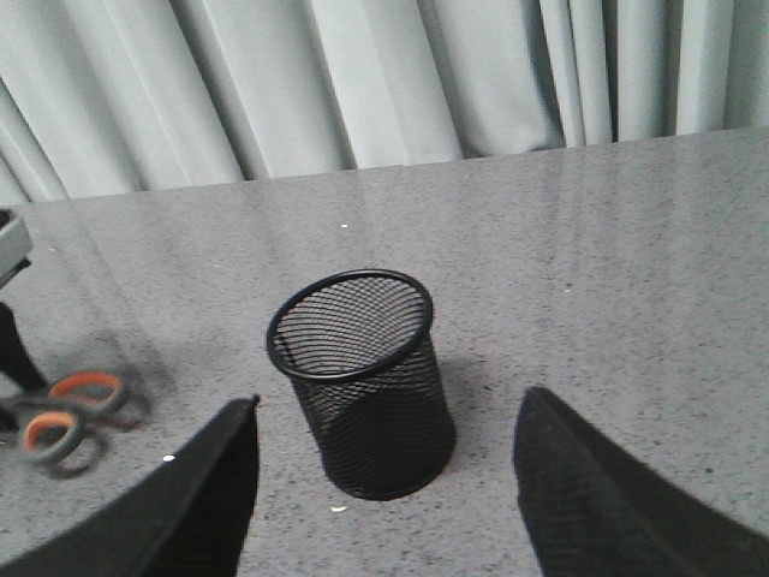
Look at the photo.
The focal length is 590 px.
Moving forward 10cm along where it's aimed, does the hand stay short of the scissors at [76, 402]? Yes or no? yes
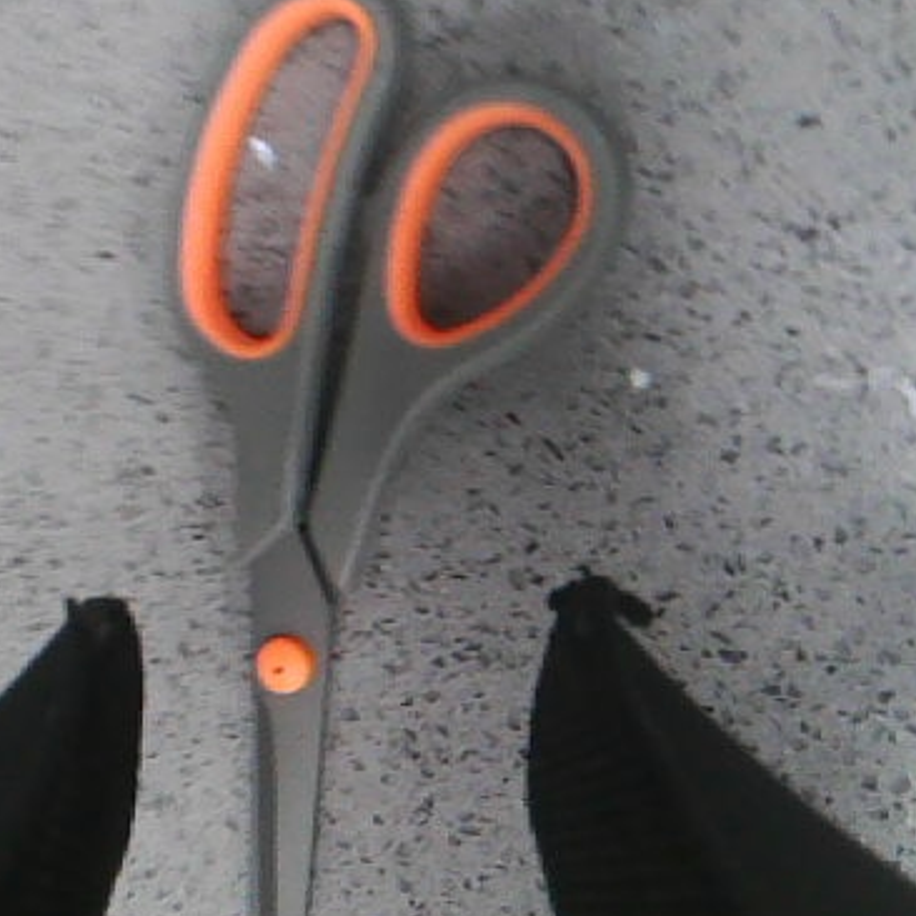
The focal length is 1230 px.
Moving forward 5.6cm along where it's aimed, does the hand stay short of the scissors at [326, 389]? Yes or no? yes
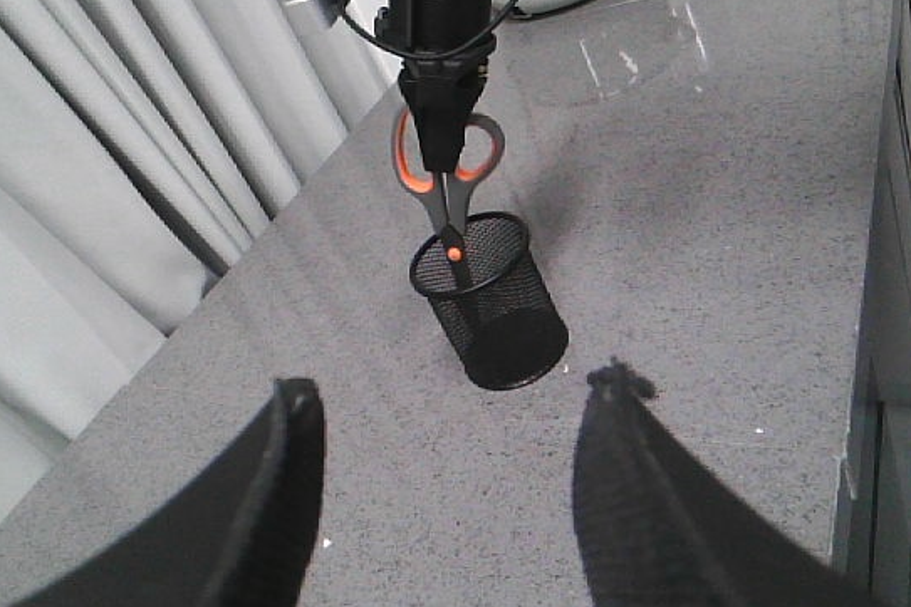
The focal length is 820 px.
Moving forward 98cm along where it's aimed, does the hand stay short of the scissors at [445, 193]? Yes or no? no
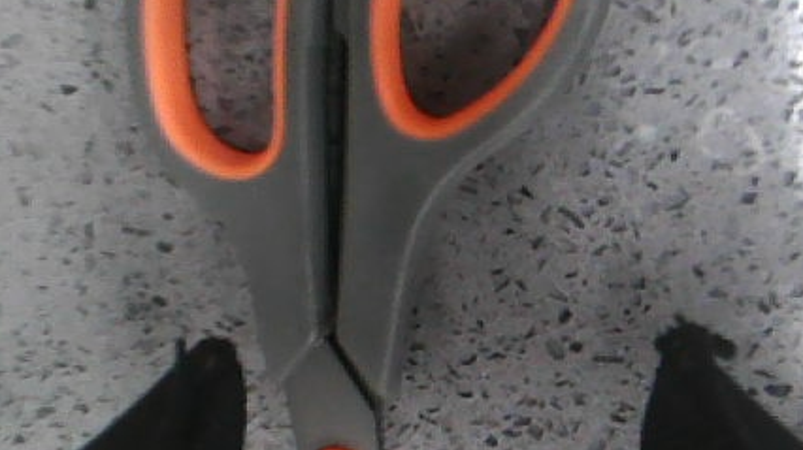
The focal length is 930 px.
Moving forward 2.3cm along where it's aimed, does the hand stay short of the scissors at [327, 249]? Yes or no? yes
